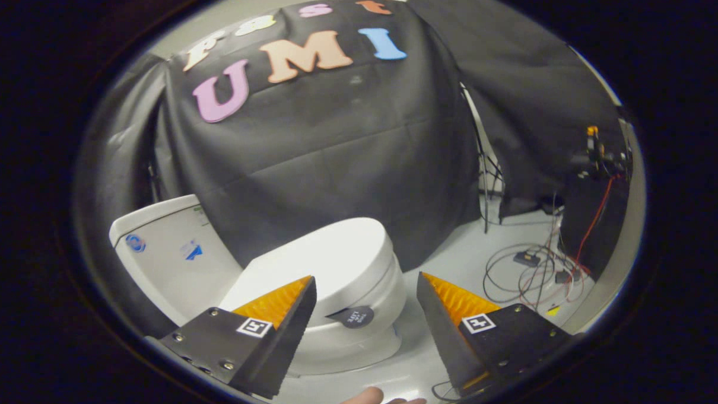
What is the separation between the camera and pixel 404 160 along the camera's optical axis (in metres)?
0.76

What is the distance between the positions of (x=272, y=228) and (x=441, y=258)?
817 millimetres

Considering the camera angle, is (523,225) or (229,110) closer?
(229,110)

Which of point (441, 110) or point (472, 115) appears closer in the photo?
point (441, 110)

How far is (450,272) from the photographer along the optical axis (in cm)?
76.5

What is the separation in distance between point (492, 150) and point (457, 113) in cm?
33.4

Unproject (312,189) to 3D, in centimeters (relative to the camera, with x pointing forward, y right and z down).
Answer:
(74.9, -18.3, -5.6)

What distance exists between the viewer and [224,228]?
749 millimetres

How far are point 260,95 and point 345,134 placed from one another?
439 millimetres

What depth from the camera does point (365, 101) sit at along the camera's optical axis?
706 mm

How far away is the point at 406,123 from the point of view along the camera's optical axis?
28.62 inches

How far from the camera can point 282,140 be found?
70.3 cm

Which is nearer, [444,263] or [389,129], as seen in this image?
[389,129]

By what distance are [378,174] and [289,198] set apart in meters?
0.37

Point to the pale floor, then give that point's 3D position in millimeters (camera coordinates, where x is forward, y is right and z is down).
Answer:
(457, 257), at (842, 489, 317)

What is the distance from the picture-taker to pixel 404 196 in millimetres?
789

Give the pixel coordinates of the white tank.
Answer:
[167, 254]

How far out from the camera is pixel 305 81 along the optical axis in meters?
0.65

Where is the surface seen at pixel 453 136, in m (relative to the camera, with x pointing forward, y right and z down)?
(0.780, 0.434, -0.350)
